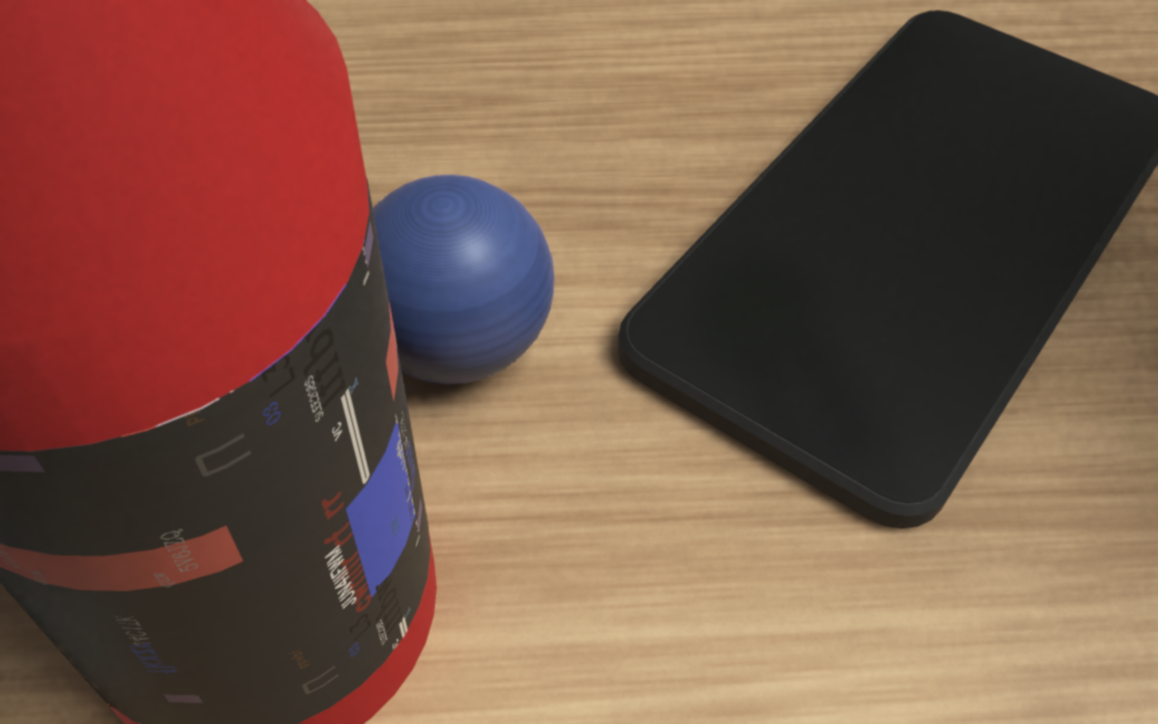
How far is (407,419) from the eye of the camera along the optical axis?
16.4 cm

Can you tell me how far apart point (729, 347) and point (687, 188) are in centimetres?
5.8

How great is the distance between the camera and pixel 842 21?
1.048ft

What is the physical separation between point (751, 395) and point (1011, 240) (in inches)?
3.14

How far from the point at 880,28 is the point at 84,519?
270 millimetres

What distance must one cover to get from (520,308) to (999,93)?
0.156m

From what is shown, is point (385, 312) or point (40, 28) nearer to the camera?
point (40, 28)

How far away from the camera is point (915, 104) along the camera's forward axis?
0.284 meters

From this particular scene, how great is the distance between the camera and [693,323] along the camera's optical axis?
0.237m

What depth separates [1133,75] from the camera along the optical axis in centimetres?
30.7

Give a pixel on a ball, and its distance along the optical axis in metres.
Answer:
(462, 277), 0.205 metres

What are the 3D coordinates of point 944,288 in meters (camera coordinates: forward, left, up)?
(0.245, -0.082, 0.017)

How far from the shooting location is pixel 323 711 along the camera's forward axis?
0.177 m

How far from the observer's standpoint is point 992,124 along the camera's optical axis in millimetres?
280

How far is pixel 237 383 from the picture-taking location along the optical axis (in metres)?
0.112

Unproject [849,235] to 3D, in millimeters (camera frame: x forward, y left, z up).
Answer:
(254, -63, 29)

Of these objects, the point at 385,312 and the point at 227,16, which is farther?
the point at 385,312

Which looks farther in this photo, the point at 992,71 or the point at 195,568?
the point at 992,71
